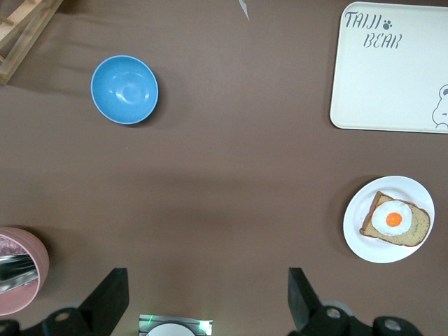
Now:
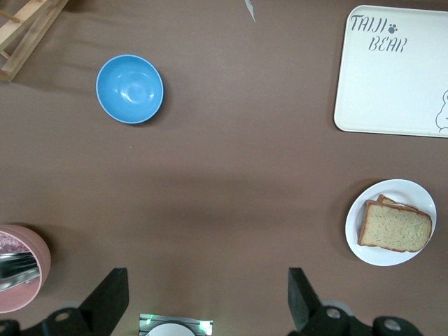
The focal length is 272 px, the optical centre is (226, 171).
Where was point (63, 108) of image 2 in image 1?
[59, 110]
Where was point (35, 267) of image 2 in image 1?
[33, 269]
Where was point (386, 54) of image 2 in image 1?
[381, 51]
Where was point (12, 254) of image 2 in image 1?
[10, 256]
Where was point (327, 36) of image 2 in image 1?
[321, 33]
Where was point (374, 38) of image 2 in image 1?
[369, 35]
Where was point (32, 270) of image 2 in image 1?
[31, 272]
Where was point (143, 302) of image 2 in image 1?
[143, 303]
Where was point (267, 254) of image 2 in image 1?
[265, 253]
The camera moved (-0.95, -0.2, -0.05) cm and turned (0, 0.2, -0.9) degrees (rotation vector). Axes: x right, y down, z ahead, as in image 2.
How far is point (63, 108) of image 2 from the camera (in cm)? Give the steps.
Same point in image 1: (59, 110)
Lens distortion: small
Corrected for the turn = (59, 110) rotated by (0, -0.2, 0.9) degrees = (59, 107)
Shift in x = 59 - 63 = -4 px, too small to triangulate
Depth ~ 59.6 cm
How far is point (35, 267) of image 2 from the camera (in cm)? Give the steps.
Same point in image 1: (33, 269)
Lens distortion: small
Corrected for the turn = (33, 269) rotated by (0, -0.2, 0.9) degrees = (30, 266)
Shift in x = 30 - 35 = -5 px, too small to triangulate
Depth ~ 62.1 cm
